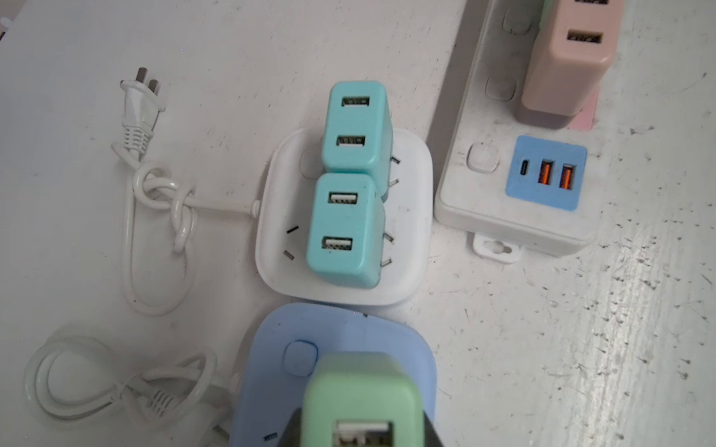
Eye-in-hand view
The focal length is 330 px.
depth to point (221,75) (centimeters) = 26.5
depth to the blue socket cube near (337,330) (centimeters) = 16.5
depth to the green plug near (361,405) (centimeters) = 6.9
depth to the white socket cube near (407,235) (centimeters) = 17.3
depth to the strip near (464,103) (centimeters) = 18.8
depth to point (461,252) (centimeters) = 19.5
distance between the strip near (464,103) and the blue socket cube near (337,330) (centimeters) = 13.7
